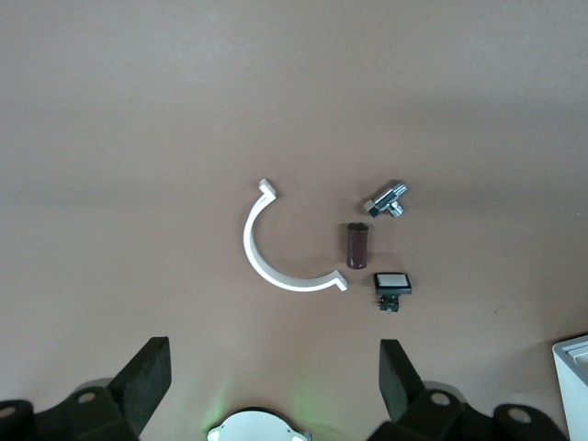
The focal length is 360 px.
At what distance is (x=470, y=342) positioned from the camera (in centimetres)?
57.8

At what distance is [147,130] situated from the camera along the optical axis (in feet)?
1.544

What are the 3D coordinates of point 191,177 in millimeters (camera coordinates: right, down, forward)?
(-146, -65, 493)

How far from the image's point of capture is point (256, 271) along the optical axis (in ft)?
1.792

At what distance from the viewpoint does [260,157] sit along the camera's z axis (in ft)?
1.566

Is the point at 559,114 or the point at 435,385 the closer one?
the point at 559,114

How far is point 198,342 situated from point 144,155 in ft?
1.056

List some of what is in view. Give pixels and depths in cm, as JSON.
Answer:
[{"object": "table", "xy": [276, 381], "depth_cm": 63.2}]

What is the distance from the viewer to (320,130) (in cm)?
45.9

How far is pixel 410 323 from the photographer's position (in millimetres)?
569

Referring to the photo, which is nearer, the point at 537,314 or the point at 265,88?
the point at 265,88

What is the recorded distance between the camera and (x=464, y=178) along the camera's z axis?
47.4 centimetres

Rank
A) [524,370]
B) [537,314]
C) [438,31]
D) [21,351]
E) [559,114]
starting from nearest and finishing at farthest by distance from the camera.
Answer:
[438,31] → [559,114] → [537,314] → [524,370] → [21,351]

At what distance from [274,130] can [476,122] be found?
10.09 inches

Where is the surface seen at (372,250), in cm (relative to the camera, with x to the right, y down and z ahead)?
(11.1, 3.8, 52.2)

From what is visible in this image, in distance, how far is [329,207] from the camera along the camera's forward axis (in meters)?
0.499

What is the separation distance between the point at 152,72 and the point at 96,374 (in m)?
0.543

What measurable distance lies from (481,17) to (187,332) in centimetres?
60.7
